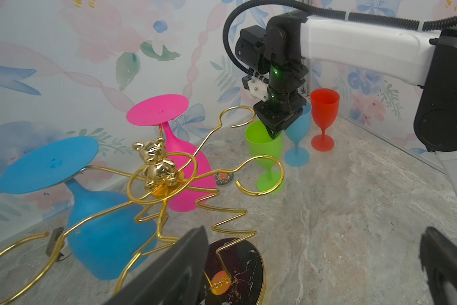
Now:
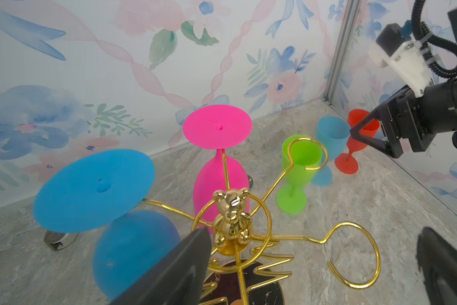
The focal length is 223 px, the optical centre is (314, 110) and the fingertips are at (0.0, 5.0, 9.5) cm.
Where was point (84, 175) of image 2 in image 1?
[41, 158]
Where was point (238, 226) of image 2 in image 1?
[165, 172]
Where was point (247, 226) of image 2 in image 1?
[173, 171]
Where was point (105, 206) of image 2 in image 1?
[57, 174]
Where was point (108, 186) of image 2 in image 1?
[59, 162]
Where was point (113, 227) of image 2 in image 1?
[76, 200]
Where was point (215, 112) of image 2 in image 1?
[157, 101]
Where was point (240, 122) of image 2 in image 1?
[178, 103]
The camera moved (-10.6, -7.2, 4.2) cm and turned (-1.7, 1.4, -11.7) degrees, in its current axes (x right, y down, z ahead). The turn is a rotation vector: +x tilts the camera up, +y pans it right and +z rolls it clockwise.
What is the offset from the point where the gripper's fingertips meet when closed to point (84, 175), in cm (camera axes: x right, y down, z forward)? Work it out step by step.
Match in image 1: (41, 158)
Lens distortion: small
Corrected for the turn = (41, 158) rotated by (1.7, -1.4, 11.7) degrees = (24, 94)
Disparity in y = 94 - 175 = -81 px
Pixels from centre = 94 - 110 = -16 px
Depth = (focal length * move down - pixels from centre * move ahead) / disparity = (223 * (-7.2) - (-16) * 4.2) / (-81) = (-1605.6 - (-67.2)) / (-81) = -1538.4 / (-81) = 19.0 cm
Right of the camera ~ -19.6 cm
Down from the camera ~ 5.2 cm
Offset = (right, down, depth) - fingertips = (-19.6, 5.2, 19.0) - (0.0, 5.0, 9.5) = (-19.6, 0.2, 9.5) cm
Between the fingers? no
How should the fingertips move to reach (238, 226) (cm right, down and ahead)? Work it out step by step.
Match in image 1: (165, 172)
Lens distortion: small
Corrected for the turn = (165, 172) rotated by (1.7, -1.4, 11.7) degrees = (149, 134)
Disparity in y = 134 - 226 = -92 px
Pixels from centre = 134 - 110 = 24 px
Depth = (focal length * move down - pixels from centre * move ahead) / disparity = (223 * (-7.2) - 24 * 4.2) / (-92) = (-1605.6 - 100.8) / (-92) = -1706.4 / (-92) = 18.5 cm
Right of the camera ~ -6.3 cm
Down from the camera ~ 9.1 cm
Offset = (right, down, depth) - fingertips = (-6.3, 9.1, 18.5) - (0.0, 5.0, 9.5) = (-6.3, 4.1, 9.0) cm
Between the fingers? no
